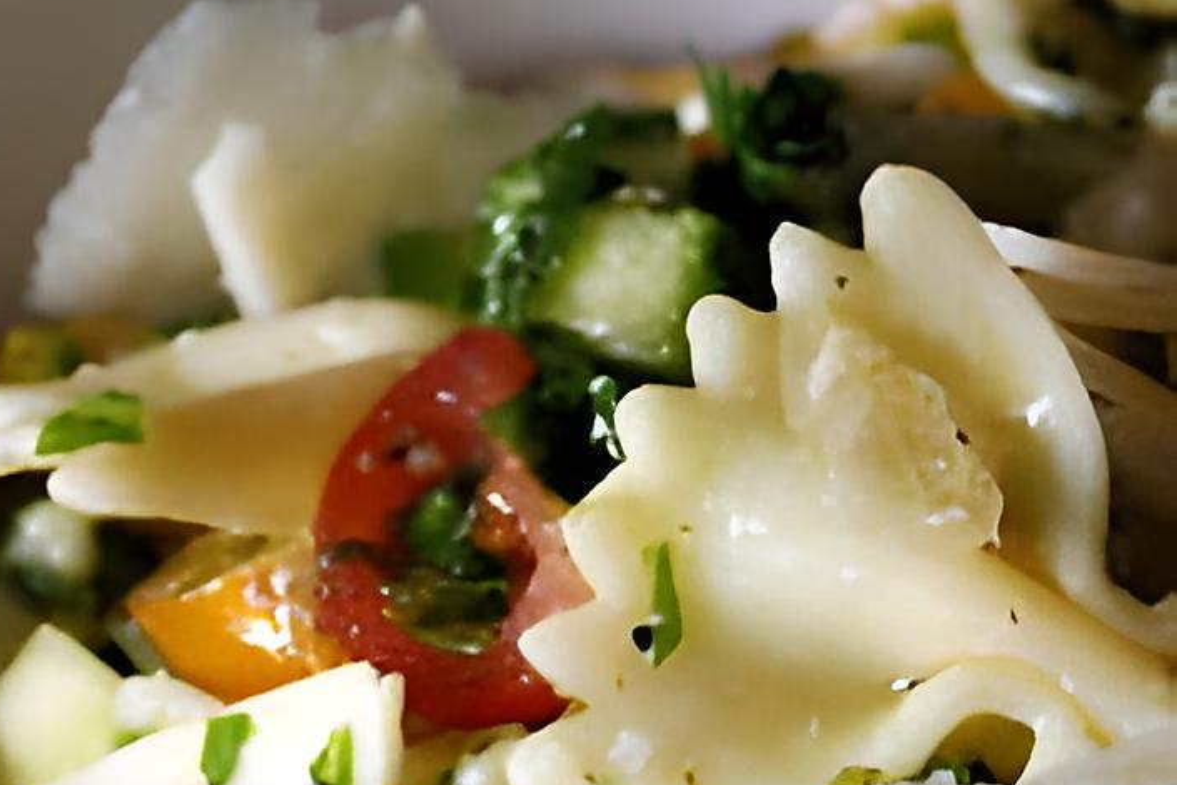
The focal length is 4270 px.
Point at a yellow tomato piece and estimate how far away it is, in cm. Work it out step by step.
Position in the image: (234, 618)
Opposite edges: (131, 598), (338, 647)
Span in the image = sqrt((338 - 131)^2 + (647 - 598)^2) = 213 px
Actual span: about 1.3 cm
Depth = focal length * actual span / span in the image = 4270 * 1.3 / 213 = 26.1 cm
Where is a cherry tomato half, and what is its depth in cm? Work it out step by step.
Position in the image: (443, 543)
Opposite edges: (438, 348), (454, 730)
Span in the image = sqrt((454 - 438)^2 + (730 - 348)^2) = 382 px
Actual span: about 2.3 cm
Depth = focal length * actual span / span in the image = 4270 * 2.3 / 382 = 25.7 cm
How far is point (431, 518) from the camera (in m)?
0.256
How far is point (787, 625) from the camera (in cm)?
23.8
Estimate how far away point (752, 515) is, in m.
0.237
